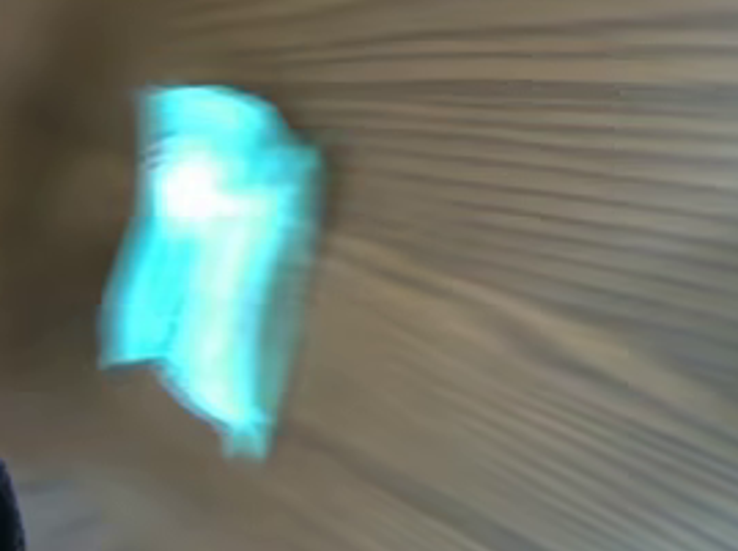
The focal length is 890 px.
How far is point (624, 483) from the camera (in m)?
0.266
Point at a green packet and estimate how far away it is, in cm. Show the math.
Position in the image: (207, 294)
Edges: (186, 404), (239, 91)
Apparent span = √((239 - 186)² + (404 - 91)²) = 317 px
Actual span ≈ 12.0 cm
Distance from the camera = focal length · actual span / apparent span = 890 · 12.0 / 317 = 33.7 cm
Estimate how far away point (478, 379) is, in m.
0.295
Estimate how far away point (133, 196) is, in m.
0.393
